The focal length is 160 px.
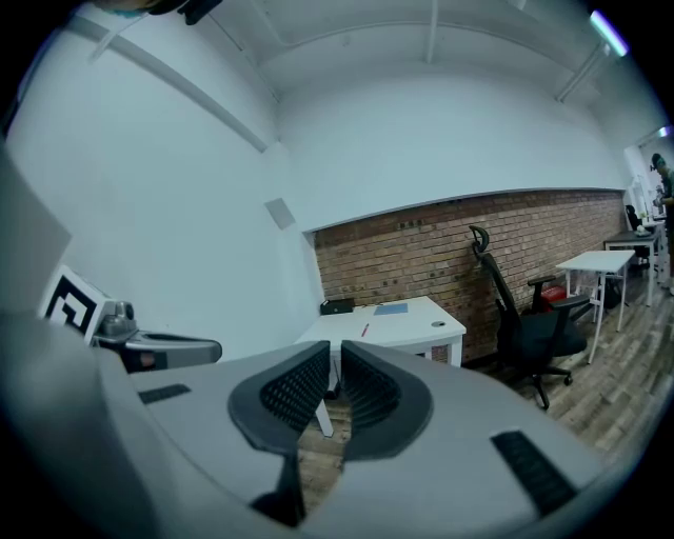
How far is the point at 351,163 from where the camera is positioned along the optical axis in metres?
1.07

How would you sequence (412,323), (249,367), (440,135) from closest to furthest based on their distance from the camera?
1. (249,367)
2. (412,323)
3. (440,135)

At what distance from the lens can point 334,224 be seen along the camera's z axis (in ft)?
3.80

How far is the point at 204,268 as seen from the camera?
57.5 centimetres

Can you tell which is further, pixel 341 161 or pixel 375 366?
pixel 341 161

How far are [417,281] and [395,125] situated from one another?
123.8 centimetres

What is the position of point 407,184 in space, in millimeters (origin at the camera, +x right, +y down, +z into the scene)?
(494, -562, 986)

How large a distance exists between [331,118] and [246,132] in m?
0.71

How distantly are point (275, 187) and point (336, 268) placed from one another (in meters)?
0.77

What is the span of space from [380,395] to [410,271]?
1204 millimetres

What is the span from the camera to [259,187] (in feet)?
3.30

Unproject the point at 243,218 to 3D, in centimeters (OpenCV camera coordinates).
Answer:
(-54.1, -27.6, 83.9)

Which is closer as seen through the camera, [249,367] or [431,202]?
[249,367]

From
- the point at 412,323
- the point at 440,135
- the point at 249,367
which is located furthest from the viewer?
the point at 440,135

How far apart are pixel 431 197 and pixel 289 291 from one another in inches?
47.16

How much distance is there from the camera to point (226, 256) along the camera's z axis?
0.70 m

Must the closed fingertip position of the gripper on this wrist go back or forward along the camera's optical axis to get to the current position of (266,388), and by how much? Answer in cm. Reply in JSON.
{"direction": "back", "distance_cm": 5.3}

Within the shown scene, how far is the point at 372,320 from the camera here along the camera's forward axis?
885 millimetres

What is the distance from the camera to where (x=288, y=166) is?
1.14 metres

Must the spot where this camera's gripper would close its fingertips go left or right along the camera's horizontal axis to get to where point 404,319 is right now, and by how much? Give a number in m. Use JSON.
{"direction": "right", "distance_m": 0.380}

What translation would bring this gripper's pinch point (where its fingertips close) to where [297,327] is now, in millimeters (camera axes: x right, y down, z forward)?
(-273, 403, 989)

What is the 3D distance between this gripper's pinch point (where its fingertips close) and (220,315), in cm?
72.5

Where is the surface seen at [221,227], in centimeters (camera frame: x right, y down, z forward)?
(-57.4, -18.8, 68.9)

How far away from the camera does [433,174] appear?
93.3 centimetres

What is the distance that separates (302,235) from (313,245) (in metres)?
0.17

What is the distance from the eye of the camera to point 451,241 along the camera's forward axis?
1.05 metres

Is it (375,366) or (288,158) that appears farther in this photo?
(288,158)
